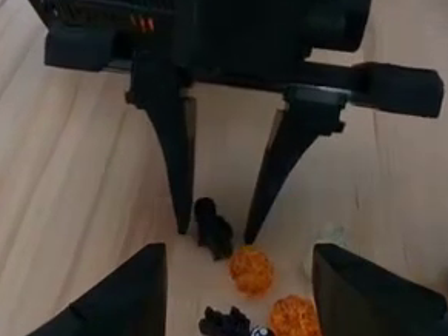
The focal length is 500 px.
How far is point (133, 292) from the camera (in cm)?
7.9
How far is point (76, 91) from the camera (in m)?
0.351
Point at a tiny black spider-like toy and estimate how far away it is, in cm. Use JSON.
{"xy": [214, 233], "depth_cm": 26.0}
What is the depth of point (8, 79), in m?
0.363
